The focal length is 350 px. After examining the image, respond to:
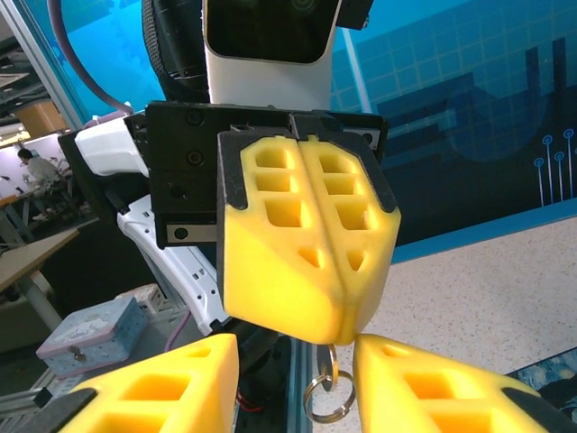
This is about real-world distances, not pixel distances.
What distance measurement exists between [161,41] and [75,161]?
294 mm

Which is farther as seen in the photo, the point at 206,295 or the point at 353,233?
the point at 206,295

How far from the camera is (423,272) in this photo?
0.65 m

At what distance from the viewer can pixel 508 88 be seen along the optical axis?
2.091ft

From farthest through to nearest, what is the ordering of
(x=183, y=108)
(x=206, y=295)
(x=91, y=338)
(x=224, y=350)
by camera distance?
1. (x=91, y=338)
2. (x=206, y=295)
3. (x=183, y=108)
4. (x=224, y=350)

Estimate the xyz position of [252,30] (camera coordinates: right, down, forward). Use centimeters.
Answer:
(-1.3, -6.6, 12.2)

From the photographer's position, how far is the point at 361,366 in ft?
0.29

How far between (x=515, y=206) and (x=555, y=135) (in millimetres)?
150

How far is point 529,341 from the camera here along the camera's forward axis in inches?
17.70

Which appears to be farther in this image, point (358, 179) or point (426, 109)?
point (426, 109)

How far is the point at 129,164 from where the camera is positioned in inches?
14.50

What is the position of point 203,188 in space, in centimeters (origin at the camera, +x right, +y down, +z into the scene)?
(-3.6, -1.3, 14.5)

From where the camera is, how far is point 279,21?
120 mm

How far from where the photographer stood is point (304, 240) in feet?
0.29

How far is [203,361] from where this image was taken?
7.5 cm

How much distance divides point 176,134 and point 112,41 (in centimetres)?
64.8

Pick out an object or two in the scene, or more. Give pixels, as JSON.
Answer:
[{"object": "key", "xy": [328, 361]}]
